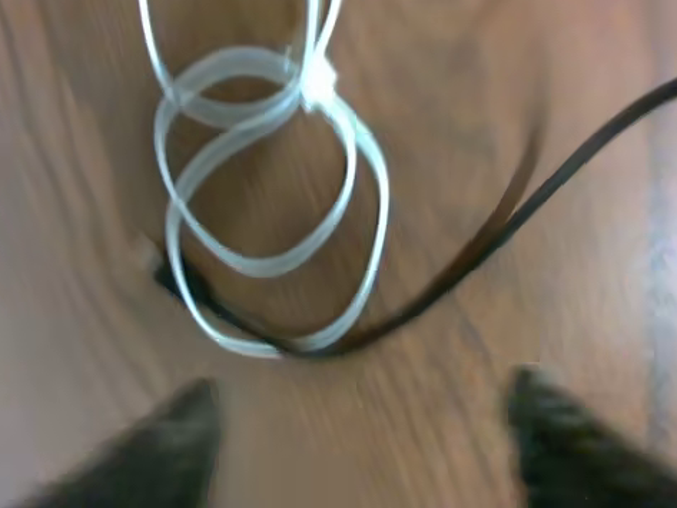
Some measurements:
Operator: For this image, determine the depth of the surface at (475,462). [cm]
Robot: 18.9 cm
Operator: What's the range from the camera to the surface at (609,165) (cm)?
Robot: 15.1 cm
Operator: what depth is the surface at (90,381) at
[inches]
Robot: 10.9 in
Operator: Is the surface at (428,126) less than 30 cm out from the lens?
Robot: yes
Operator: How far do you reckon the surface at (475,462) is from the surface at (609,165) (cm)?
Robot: 12.6 cm
